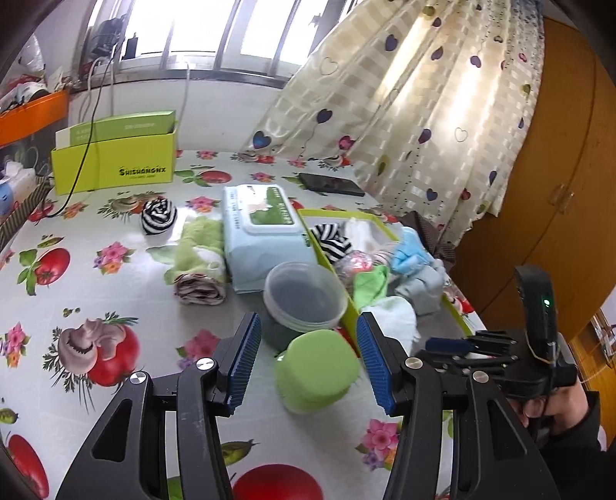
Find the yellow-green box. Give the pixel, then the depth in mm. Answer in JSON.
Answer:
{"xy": [116, 164], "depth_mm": 295}

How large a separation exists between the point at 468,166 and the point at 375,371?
0.886m

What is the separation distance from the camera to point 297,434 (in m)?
0.150

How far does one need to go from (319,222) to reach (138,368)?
12.07 inches

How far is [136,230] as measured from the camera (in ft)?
0.860

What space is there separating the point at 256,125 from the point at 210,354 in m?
0.548

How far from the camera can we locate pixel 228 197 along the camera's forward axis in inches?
10.53

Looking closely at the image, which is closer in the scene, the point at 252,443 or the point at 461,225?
the point at 252,443

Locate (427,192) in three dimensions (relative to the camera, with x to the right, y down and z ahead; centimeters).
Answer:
(45.8, -24.9, 78.3)

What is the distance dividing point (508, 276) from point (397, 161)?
2.238 ft

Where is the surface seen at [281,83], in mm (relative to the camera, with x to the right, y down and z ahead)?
(-63, -439, 474)

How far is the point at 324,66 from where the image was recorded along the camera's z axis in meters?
0.440

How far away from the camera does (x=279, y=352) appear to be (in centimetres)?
20.7

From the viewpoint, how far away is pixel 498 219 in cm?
74.8

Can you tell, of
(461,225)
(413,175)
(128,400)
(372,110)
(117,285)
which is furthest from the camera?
(461,225)

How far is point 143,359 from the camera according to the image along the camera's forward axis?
0.155 m

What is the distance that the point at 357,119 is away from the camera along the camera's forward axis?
535 mm

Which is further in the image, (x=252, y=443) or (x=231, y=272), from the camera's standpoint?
(x=231, y=272)
